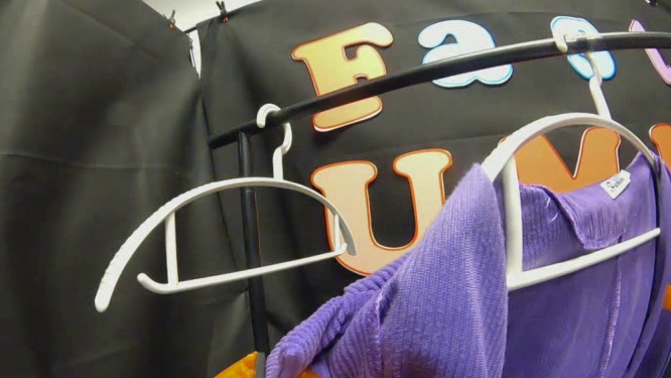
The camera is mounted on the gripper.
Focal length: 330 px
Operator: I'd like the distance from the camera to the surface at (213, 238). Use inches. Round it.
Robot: 29 inches
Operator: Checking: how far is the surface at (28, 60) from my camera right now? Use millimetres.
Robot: 294 millimetres
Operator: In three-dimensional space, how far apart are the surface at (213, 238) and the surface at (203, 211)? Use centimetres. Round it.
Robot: 8 centimetres
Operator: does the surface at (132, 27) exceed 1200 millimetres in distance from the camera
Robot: No
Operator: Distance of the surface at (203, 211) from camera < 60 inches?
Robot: Yes
